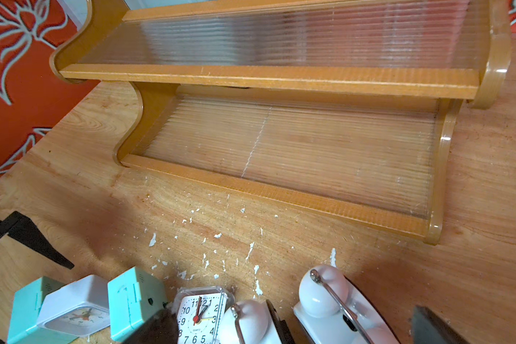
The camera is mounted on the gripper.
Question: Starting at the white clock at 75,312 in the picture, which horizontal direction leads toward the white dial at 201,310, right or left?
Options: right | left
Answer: right

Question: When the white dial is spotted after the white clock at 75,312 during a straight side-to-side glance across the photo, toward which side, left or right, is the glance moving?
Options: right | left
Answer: right

